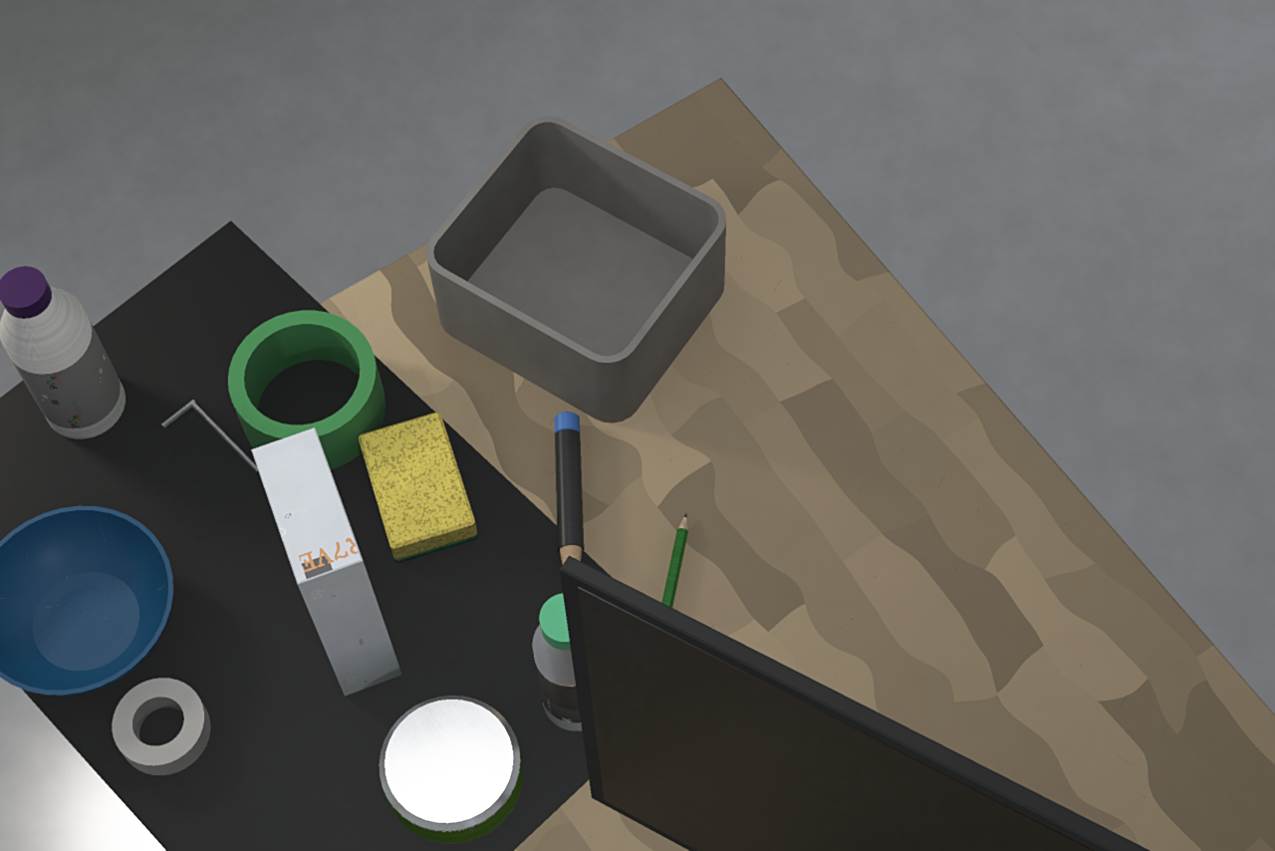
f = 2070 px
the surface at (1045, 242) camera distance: 2.19 metres
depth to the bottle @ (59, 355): 1.30 metres
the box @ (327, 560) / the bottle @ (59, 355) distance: 0.27 metres
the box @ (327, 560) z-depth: 1.15 metres
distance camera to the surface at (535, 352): 1.36 metres
